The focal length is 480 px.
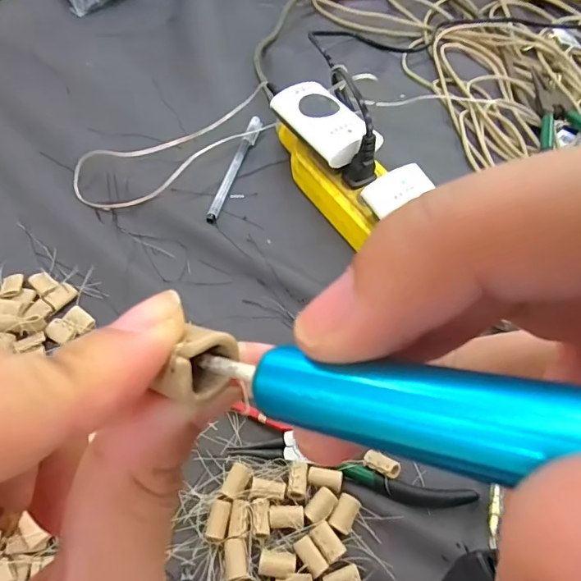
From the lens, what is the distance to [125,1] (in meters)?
0.587

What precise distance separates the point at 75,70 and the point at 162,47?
0.326 feet

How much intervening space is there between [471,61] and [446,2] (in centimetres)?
10.9

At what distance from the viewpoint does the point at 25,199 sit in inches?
15.93

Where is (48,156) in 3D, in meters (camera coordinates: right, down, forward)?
(-0.222, -0.123, 0.436)

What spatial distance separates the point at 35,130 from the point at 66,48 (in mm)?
140

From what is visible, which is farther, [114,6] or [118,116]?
[114,6]

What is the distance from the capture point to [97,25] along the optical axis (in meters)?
0.559

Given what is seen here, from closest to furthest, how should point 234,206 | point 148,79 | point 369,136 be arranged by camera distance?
point 369,136 < point 234,206 < point 148,79

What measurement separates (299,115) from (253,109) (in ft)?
0.323

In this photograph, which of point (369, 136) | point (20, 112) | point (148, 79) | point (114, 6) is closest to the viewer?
point (369, 136)

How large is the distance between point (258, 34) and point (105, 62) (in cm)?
18.3

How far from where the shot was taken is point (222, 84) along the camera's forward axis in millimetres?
512

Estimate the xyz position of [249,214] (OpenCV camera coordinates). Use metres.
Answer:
(-0.035, -0.066, 0.413)

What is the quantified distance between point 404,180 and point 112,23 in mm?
433

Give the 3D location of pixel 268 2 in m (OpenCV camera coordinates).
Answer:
(-0.028, -0.374, 0.619)

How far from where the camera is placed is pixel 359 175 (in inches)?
15.06

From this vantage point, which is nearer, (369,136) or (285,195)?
(369,136)

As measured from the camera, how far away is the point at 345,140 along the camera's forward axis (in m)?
0.374

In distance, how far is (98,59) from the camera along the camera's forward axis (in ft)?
1.739

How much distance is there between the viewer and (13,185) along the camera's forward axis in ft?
1.354

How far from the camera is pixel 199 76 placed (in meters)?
0.518

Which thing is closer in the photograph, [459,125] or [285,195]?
[285,195]
